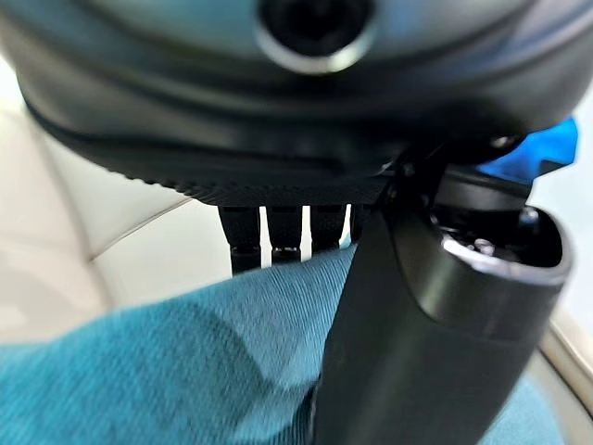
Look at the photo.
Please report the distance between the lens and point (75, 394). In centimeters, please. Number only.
8
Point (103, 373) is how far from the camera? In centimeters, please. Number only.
8
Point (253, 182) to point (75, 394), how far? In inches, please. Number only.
3
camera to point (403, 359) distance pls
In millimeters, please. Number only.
67
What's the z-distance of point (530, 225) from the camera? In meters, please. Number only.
0.06
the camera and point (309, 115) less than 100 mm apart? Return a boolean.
true
